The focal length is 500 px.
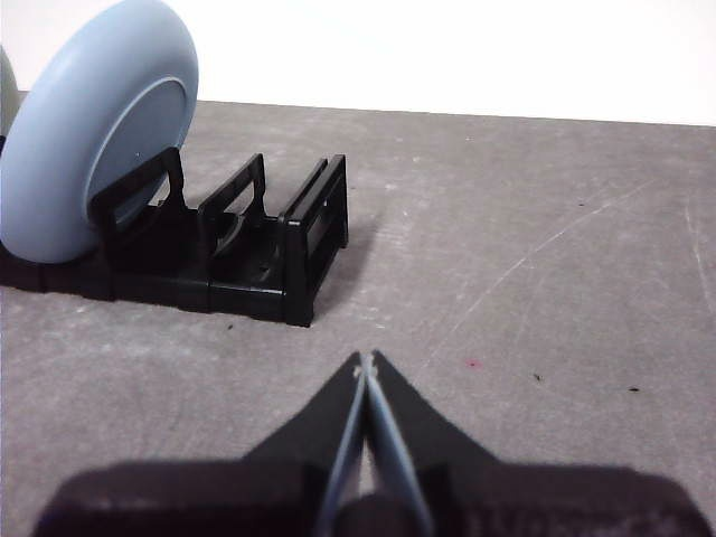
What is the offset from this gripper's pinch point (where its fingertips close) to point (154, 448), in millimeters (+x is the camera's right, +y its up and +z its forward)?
(-106, -65, 121)

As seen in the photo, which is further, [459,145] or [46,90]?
[459,145]

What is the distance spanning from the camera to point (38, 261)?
0.33m

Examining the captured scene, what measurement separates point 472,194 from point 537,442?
29.9cm

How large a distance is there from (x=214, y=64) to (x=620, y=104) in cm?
59.3

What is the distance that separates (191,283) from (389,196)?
0.758 ft

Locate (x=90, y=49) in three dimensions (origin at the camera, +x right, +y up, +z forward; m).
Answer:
(-0.145, 0.114, 0.266)

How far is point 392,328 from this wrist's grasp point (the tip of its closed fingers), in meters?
0.20

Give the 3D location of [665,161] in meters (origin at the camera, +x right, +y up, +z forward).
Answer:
(0.337, 0.119, 0.573)

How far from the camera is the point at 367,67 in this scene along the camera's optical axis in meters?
0.74

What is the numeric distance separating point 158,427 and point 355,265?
0.614 feet

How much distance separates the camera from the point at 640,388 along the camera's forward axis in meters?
0.29

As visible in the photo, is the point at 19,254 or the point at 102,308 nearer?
the point at 19,254

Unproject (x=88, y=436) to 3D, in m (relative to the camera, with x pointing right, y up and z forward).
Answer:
(-0.143, -0.087, 0.260)

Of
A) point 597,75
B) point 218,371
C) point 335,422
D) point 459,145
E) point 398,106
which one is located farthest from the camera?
point 398,106

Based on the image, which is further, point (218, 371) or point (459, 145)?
point (459, 145)

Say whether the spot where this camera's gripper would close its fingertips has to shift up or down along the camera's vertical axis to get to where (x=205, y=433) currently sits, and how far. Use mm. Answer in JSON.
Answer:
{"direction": "down", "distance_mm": 60}

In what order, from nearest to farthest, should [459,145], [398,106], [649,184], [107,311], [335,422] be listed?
[335,422], [107,311], [649,184], [459,145], [398,106]

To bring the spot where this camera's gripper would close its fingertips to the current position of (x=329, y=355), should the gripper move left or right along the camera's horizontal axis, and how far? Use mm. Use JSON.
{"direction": "left", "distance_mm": 23}

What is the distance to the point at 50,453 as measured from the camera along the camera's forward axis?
0.825 feet

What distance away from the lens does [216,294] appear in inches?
13.48

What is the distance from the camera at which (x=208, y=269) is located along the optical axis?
13.35 inches

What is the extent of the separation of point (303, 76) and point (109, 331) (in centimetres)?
54.6

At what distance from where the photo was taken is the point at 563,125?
2.249 feet

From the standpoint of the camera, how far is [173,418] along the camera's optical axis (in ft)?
0.89

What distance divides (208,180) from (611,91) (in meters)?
0.54

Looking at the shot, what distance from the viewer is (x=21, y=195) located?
10.84 inches
